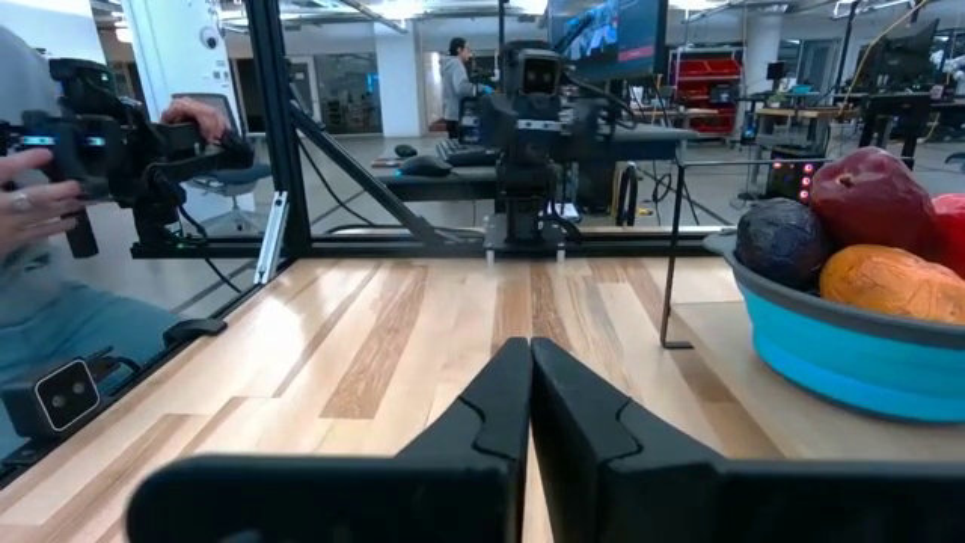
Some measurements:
the bowl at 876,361 gripper-relative location: Right: 8.4 inches, down: 3.4 inches and forward: 5.7 inches
the dark red apple at 872,205 offset left or right of the gripper: Right: 9.1 inches
fingertip-to-fruit at 879,279 distance: 10.7 inches
